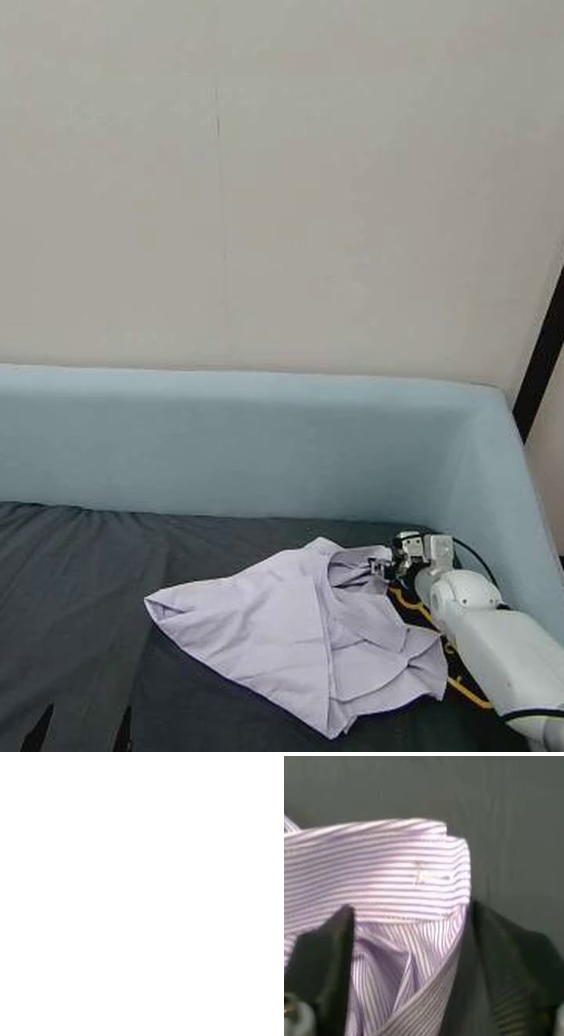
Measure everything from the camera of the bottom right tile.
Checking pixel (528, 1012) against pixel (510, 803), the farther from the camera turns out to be pixel (510, 803).
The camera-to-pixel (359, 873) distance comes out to 16.7cm.
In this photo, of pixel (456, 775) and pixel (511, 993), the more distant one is pixel (456, 775).
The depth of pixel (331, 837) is 15.6cm.
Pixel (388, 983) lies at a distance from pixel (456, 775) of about 13.8cm.
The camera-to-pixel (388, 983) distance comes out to 16.5cm.
